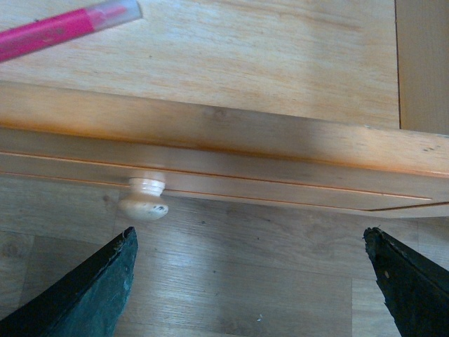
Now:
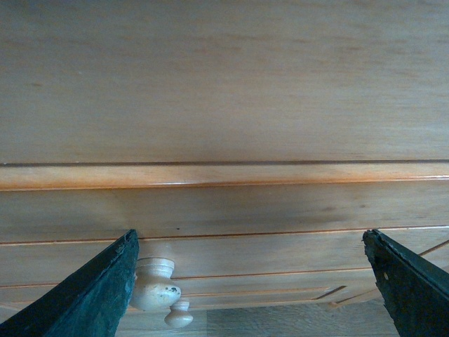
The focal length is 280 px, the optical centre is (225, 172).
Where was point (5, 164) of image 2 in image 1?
out of view
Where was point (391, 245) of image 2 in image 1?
on the gripper
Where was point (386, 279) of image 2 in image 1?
on the gripper
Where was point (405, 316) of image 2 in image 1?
on the gripper
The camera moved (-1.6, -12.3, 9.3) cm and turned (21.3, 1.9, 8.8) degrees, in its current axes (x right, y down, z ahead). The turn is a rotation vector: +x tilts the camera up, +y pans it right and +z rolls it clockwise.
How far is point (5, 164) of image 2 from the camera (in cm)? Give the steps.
Match in image 1: out of view, so can't triangulate
Depth ≈ 6.7 cm
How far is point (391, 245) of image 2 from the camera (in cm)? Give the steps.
Match in image 1: it moves with the camera, so can't triangulate
Depth ≈ 8.5 cm
